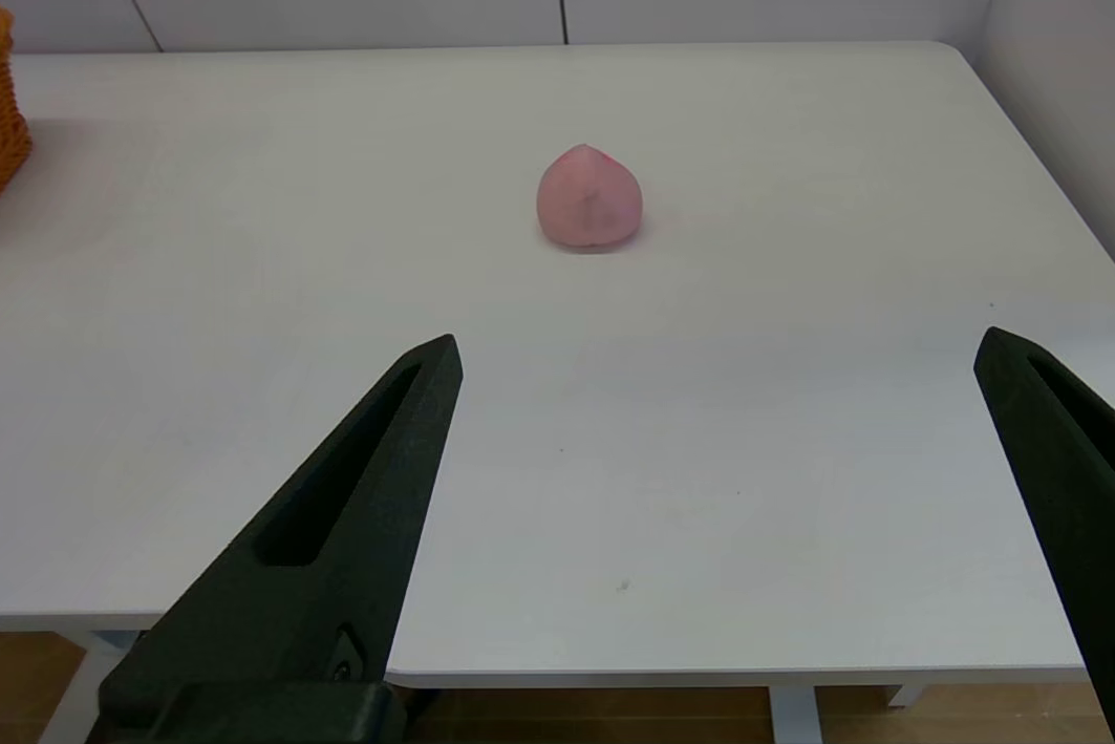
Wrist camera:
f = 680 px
* **the peach at (591, 198) width estimate:** 64 millimeters
